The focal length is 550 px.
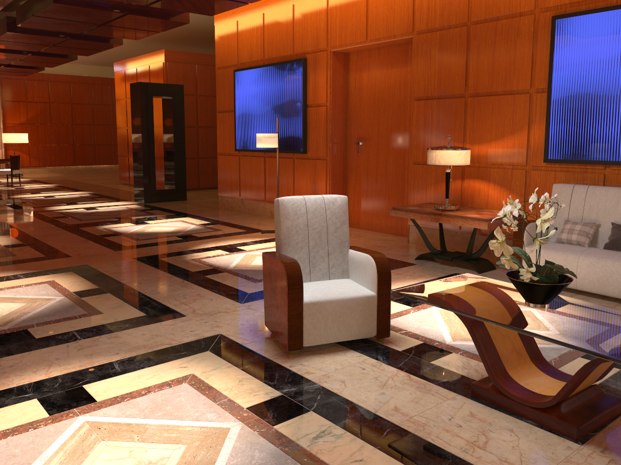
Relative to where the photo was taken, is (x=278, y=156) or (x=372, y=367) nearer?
(x=372, y=367)

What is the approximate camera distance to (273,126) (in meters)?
9.12

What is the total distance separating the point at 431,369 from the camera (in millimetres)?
3361

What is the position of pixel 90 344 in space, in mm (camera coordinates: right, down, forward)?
(-1479, 750, 3755)

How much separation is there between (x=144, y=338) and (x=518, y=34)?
4.77 metres

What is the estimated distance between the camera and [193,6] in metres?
8.00

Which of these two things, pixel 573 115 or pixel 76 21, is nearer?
pixel 573 115

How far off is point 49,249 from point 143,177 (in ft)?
15.8

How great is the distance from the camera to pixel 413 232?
7229 millimetres

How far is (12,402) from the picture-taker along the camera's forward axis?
9.64ft

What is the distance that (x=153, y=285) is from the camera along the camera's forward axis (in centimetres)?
521

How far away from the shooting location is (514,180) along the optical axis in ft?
19.7

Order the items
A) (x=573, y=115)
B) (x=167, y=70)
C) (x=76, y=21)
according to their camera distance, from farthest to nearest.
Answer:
(x=167, y=70), (x=76, y=21), (x=573, y=115)

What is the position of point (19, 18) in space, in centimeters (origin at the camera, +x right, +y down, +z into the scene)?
(-495, -364, 928)

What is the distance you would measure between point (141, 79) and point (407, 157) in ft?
31.2

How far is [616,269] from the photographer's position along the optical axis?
15.1 ft

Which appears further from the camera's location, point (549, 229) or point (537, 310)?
point (549, 229)

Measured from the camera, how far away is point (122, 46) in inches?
671

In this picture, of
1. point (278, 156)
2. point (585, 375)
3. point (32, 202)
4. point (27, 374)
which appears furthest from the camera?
point (32, 202)

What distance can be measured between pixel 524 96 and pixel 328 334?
12.2 feet

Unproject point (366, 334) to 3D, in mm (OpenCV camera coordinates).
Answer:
(373, 679, 3717)

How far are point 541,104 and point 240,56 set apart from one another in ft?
18.8

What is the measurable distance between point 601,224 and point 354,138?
4.06 metres
